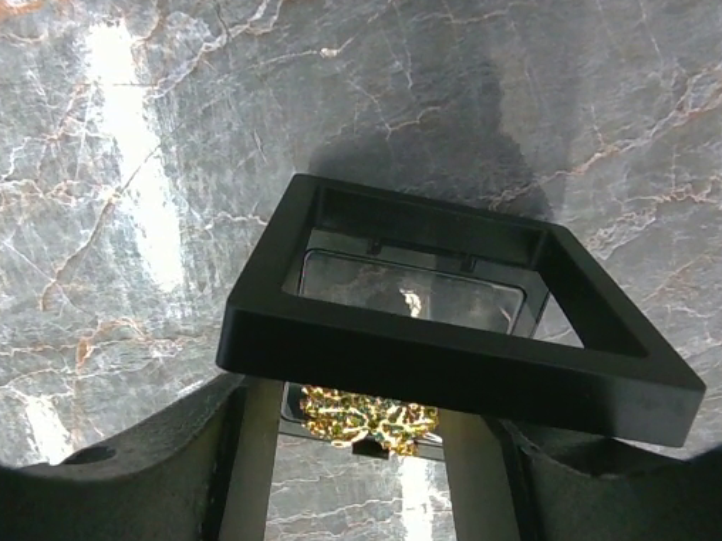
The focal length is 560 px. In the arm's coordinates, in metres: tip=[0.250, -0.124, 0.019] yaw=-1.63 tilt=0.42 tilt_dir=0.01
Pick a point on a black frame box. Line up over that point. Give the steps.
Black frame box: at (454, 358)
Where the gripper would land: (359, 326)
Error right in the image ≈ 0.016 m
Error up in the image ≈ 0.038 m (measured in the arm's xy plane; from this camera angle, the point appears below the landing spot)
Image right, in the arm's axes = (cos(yaw), sin(yaw)) = (cos(-1.63), sin(-1.63)) = (-0.059, -0.998)
Image up, in the arm's axes = (-sin(yaw), cos(yaw)) = (0.998, -0.059)
Move = error right × image right + error up × image up = 0.016 × (-0.059, -0.998) + 0.038 × (0.998, -0.059) = (0.037, -0.018) m
Target = tip + move = (0.250, -0.124) + (0.037, -0.018) = (0.287, -0.142) m
Distance to move = √(0.037² + (-0.018)²) = 0.041 m
Lined up already (within 0.02 m)? 0.041 ≥ 0.02, so no
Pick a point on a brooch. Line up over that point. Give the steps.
Brooch: at (365, 421)
Where the gripper would land: (359, 326)
Error right in the image ≈ 0.002 m
Error up in the image ≈ -0.017 m
Image right, in the arm's axes = (cos(yaw), sin(yaw)) = (cos(-1.63), sin(-1.63)) = (-0.059, -0.998)
Image up, in the arm's axes = (-sin(yaw), cos(yaw)) = (0.998, -0.059)
Move = error right × image right + error up × image up = 0.002 × (-0.059, -0.998) + (-0.017) × (0.998, -0.059) = (-0.017, -0.001) m
Target = tip + move = (0.250, -0.124) + (-0.017, -0.001) = (0.233, -0.125) m
Distance to move = √((-0.017)² + (-0.001)²) = 0.017 m
Lined up already (within 0.02 m)? 0.017 < 0.02, so yes
